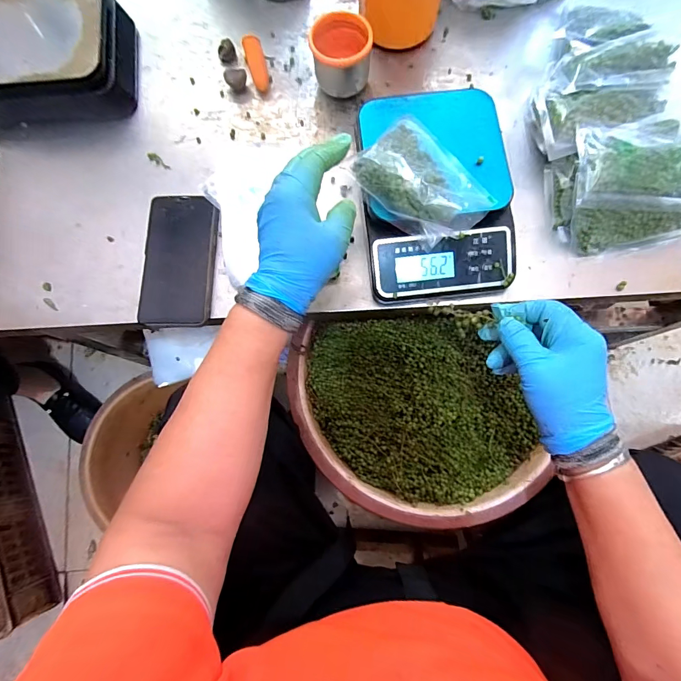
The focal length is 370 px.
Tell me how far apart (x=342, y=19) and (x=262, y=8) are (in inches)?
7.05

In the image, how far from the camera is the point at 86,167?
471mm

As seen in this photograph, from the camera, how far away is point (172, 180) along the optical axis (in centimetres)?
46.8

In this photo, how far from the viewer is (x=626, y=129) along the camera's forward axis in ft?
1.295

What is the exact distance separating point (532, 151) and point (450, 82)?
0.452 feet

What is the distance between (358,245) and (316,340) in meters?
0.134

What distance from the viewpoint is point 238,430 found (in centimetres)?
28.3

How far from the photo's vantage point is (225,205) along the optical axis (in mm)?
437

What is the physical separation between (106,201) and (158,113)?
0.129 m

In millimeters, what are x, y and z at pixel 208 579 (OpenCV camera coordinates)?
(-97, 179, 265)

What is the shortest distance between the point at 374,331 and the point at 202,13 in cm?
48.5

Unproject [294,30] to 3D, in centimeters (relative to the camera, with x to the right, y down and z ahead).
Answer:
(-5.8, -40.3, 52.0)

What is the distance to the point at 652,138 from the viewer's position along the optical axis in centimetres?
38.7

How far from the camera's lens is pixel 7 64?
1.470 feet

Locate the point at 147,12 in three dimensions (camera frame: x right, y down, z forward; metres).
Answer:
(-0.252, -0.426, 0.531)

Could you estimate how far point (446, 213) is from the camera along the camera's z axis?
1.177ft

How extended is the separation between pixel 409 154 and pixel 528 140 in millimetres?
183

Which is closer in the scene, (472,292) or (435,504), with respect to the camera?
(472,292)

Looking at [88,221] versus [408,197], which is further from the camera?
[88,221]

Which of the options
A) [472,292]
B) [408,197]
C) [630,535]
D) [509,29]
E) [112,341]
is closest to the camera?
[630,535]

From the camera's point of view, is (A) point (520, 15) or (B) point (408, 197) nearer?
(B) point (408, 197)

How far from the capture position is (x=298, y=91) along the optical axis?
1.613ft

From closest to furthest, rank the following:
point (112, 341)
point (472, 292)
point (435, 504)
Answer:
point (472, 292) → point (435, 504) → point (112, 341)
